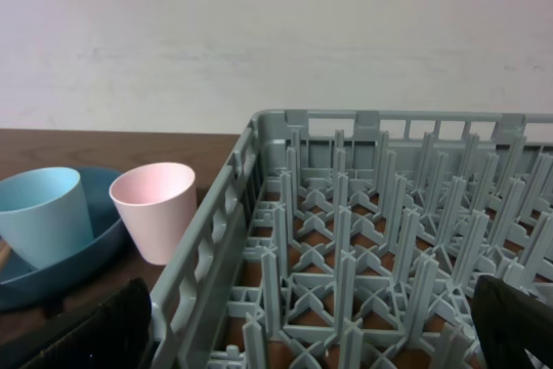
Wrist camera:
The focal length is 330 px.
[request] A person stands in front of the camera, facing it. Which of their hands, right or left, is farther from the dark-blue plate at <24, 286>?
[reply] left
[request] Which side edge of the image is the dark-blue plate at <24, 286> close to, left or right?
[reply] left
